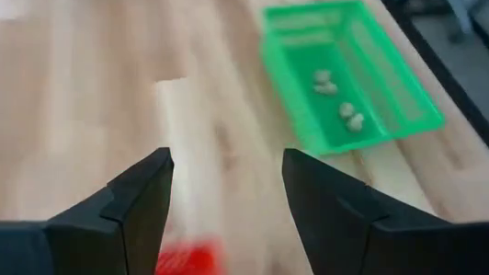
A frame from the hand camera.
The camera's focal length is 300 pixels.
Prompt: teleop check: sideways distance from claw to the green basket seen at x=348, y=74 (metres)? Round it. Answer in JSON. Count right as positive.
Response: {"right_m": 0.15}

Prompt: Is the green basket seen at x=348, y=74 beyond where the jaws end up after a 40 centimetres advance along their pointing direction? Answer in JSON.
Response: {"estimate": false}

